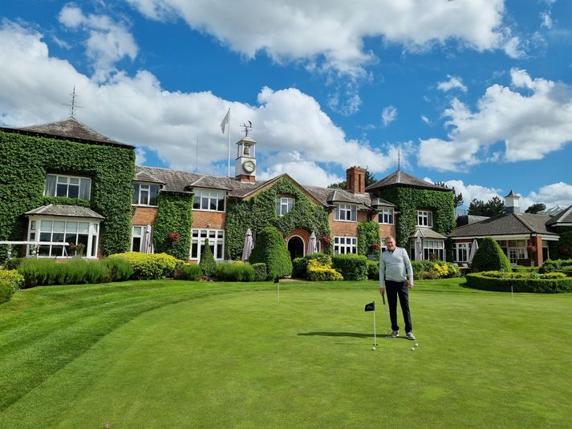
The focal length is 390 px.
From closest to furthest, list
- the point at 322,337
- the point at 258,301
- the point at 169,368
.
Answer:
the point at 169,368, the point at 322,337, the point at 258,301

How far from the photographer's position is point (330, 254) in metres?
36.0

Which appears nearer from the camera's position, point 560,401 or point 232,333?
point 560,401

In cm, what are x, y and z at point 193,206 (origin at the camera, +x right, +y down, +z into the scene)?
(-757, -66, 3234)

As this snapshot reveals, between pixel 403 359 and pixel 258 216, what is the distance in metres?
27.9

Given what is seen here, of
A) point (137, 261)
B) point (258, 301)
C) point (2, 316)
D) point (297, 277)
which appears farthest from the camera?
point (297, 277)

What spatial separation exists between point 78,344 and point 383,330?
20.6ft

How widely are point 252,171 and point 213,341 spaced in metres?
30.5

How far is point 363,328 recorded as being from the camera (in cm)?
900

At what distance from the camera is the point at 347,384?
16.8 ft

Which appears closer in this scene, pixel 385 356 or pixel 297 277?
pixel 385 356

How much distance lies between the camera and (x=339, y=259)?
28.4 m

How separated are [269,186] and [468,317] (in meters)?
25.3

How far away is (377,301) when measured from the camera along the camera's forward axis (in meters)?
14.0

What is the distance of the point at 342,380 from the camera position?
529cm

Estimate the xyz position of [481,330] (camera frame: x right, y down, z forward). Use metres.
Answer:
(4.36, 2.59, 8.79)

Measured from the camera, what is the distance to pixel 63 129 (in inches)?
1116

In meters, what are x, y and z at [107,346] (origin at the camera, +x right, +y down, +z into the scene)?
(-3.33, 2.47, 7.35)

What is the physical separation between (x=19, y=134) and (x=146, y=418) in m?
28.7

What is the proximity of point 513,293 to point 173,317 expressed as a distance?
61.0 feet

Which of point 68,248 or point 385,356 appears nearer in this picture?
point 385,356

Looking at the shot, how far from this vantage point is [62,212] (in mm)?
26000

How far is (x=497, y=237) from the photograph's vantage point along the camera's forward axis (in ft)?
138
